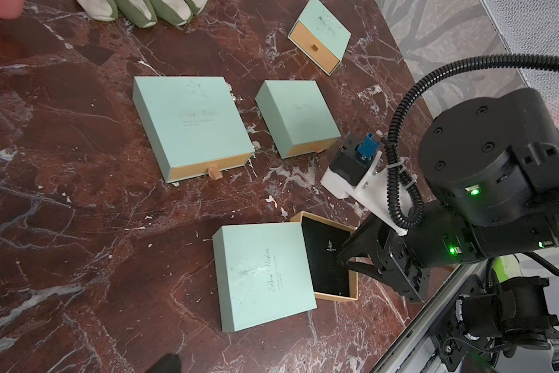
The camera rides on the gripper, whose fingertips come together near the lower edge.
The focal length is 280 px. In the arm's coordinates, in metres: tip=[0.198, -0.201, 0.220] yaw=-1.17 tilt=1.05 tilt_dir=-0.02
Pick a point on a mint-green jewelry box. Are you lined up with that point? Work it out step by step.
Mint-green jewelry box: at (265, 287)
Going straight down, the gripper lands at: (187, 358)
Error right in the image ≈ 0.054 m
Error up in the image ≈ 0.059 m
Image right, in the arm's axes = (cos(yaw), sin(yaw)) = (cos(-1.17), sin(-1.17)) = (0.390, -0.921)
Image up, in the arm's axes = (-sin(yaw), cos(yaw)) = (0.921, 0.390)
Move = error right × image right + error up × image up = 0.054 × (0.390, -0.921) + 0.059 × (0.921, 0.390) = (0.075, -0.027) m
Goal = tip + move = (0.198, -0.201) + (0.075, -0.027) = (0.273, -0.228) m
Length of the move = √(0.075² + (-0.027)²) = 0.080 m
Lined up (within 0.02 m)? 0.080 ≥ 0.02, so no
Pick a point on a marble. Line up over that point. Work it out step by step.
Marble: at (72, 286)
Going straight down, the gripper lands at: (187, 358)
Error right in the image ≈ -0.096 m
Error up in the image ≈ 0.050 m
Image right, in the arm's axes = (cos(yaw), sin(yaw)) = (cos(-1.17), sin(-1.17)) = (0.390, -0.921)
Image up, in the arm's axes = (-sin(yaw), cos(yaw)) = (0.921, 0.390)
Move = error right × image right + error up × image up = -0.096 × (0.390, -0.921) + 0.050 × (0.921, 0.390) = (0.009, 0.108) m
Goal = tip + move = (0.198, -0.201) + (0.009, 0.108) = (0.207, -0.093) m
Length of the move = √(0.009² + 0.108²) = 0.108 m
Lined up before the move (within 0.02 m)? 0.108 ≥ 0.02, so no
